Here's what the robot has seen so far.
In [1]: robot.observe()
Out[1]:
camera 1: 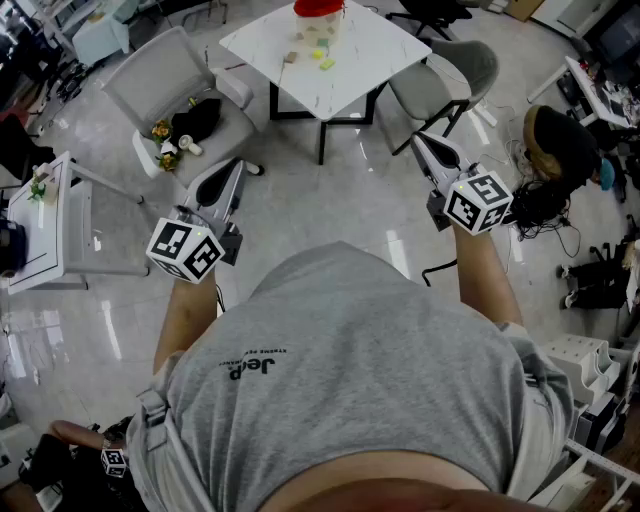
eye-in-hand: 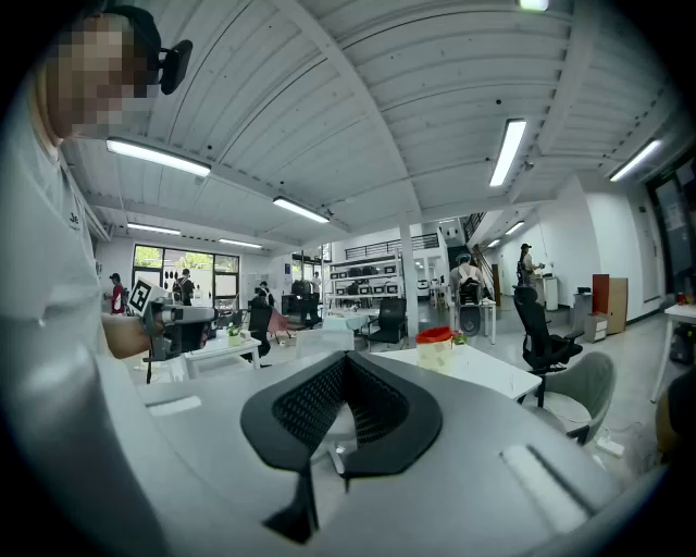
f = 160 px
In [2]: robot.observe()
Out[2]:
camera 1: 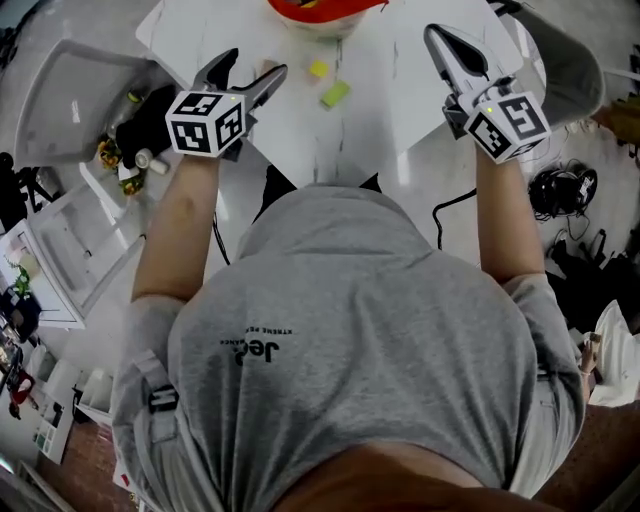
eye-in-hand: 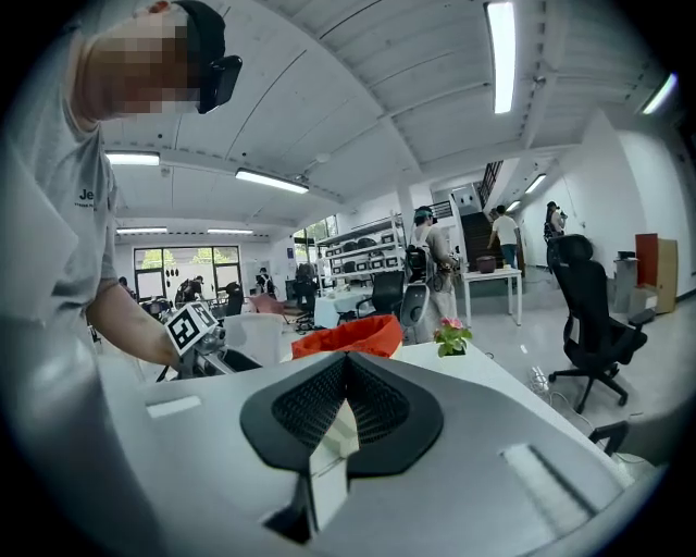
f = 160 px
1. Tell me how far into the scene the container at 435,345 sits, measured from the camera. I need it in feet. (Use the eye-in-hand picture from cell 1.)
Approx. 2.2 feet
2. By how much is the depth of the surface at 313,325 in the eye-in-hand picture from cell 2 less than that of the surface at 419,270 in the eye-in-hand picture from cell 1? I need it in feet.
11.6 feet
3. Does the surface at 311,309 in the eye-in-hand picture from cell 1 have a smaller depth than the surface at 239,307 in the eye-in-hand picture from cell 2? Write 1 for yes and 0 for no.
0
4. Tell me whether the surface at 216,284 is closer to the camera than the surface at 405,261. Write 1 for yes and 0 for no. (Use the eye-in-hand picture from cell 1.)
0
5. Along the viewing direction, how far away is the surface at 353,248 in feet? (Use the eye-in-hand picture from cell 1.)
Approx. 18.6 feet
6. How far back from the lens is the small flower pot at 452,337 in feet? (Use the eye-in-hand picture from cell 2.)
Approx. 1.2 feet
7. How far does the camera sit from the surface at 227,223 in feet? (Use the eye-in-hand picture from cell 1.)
Approx. 11.1 feet
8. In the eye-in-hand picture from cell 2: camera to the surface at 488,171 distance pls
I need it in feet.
Approx. 13.4 feet
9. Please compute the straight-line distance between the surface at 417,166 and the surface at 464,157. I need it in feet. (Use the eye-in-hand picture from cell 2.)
Approx. 3.0 feet
